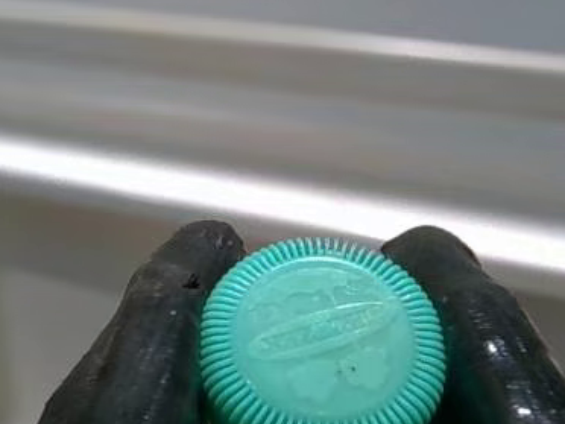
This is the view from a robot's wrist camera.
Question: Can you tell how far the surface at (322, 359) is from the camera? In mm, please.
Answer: 70mm from the camera.

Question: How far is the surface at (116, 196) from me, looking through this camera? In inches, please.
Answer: Looks like 7.4in.

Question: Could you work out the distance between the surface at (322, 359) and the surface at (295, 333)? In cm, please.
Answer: About 0.4cm apart.

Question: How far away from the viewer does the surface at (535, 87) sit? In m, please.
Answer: 0.131m or so.

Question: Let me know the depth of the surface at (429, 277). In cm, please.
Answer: I'd say 8.3cm.

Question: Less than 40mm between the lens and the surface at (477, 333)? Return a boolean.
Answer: False

